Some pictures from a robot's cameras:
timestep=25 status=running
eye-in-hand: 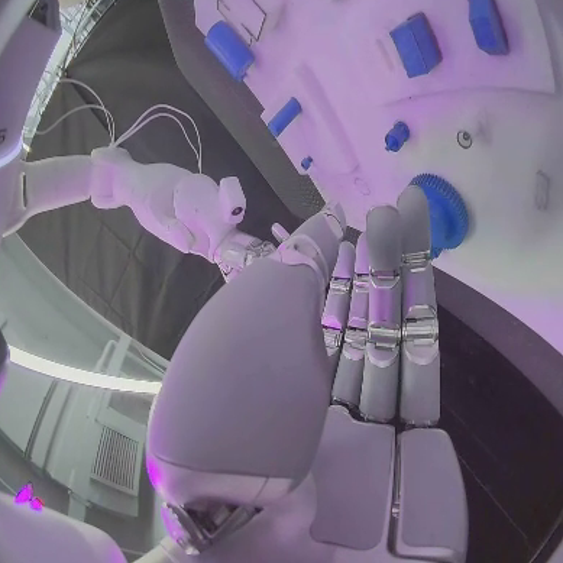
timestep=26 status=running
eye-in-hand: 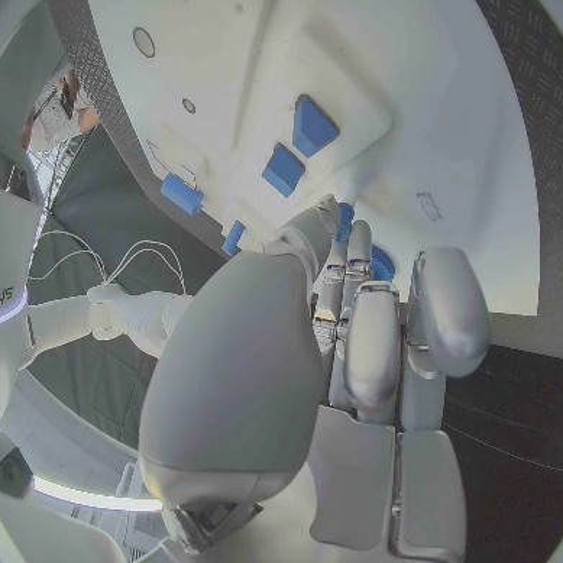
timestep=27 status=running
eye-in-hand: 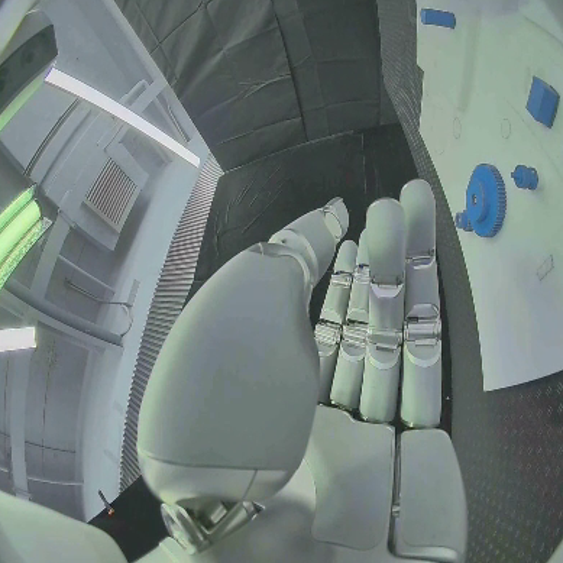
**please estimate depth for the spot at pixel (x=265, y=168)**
118.9 cm

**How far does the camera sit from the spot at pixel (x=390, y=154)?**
83.7 cm

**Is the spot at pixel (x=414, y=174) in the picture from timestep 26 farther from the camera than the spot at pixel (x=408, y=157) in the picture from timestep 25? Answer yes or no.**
no

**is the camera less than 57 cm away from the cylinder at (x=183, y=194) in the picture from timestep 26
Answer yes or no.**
yes

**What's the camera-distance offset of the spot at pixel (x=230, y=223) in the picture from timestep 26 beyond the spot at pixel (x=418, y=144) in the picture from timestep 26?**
22.6 cm

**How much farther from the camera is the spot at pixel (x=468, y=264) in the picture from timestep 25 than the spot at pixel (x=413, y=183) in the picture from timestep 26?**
4.3 cm

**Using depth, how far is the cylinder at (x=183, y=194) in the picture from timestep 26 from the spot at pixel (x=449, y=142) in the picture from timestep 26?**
30.0 cm

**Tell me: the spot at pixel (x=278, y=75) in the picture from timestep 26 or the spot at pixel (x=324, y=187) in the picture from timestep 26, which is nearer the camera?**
the spot at pixel (x=278, y=75) in the picture from timestep 26

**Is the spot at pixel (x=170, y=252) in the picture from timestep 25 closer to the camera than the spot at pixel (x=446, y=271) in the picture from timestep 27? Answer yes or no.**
no

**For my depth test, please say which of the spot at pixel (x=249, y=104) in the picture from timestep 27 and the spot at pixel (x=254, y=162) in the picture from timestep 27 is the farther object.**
the spot at pixel (x=254, y=162) in the picture from timestep 27

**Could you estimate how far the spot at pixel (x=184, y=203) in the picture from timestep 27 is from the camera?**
153.2 cm

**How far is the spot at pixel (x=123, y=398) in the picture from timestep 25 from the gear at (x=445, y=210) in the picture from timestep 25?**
259.9 cm

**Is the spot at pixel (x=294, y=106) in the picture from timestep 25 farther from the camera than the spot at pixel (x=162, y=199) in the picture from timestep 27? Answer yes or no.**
no

